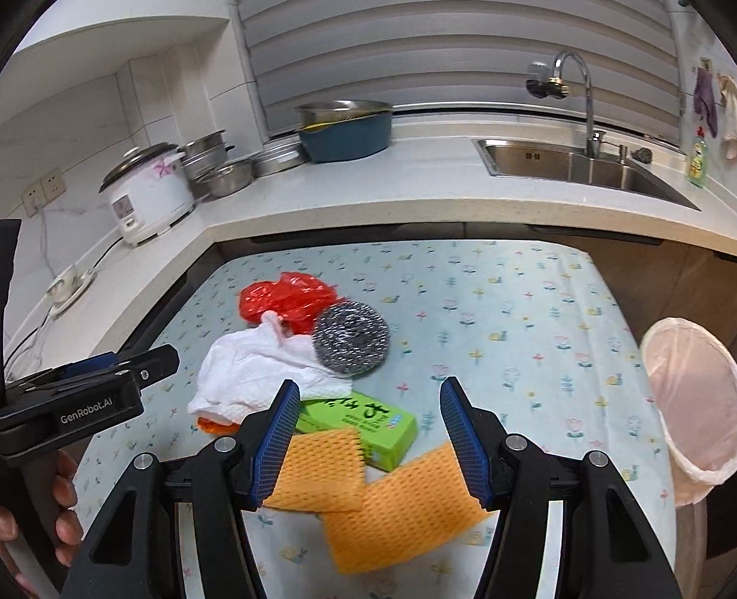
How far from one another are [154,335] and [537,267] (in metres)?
0.608

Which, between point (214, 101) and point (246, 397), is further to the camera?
point (214, 101)

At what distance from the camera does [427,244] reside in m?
0.449

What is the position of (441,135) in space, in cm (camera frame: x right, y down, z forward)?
(22.9, -52.5, 82.7)

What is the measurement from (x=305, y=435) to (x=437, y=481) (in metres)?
0.103

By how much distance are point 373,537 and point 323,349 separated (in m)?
0.166

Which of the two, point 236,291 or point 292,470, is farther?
point 236,291

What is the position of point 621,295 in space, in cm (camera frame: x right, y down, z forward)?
(50.9, -1.5, 43.8)

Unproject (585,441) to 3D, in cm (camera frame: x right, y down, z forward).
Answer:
(17.7, 11.3, 17.3)

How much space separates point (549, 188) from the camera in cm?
41.1

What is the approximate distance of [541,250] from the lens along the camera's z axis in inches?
15.24

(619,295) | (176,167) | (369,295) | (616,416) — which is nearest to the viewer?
(616,416)

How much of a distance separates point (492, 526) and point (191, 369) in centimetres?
37.3

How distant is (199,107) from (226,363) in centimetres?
115.2

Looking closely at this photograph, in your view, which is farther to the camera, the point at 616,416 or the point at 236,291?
the point at 236,291

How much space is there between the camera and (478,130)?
78.3 centimetres

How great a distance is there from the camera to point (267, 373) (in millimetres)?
244

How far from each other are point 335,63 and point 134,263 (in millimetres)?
860

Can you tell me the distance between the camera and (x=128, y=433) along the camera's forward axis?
258 millimetres

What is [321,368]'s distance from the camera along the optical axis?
27.0 centimetres

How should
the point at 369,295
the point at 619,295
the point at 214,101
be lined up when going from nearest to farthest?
the point at 369,295
the point at 619,295
the point at 214,101

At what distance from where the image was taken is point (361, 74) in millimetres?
780

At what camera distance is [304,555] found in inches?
6.00
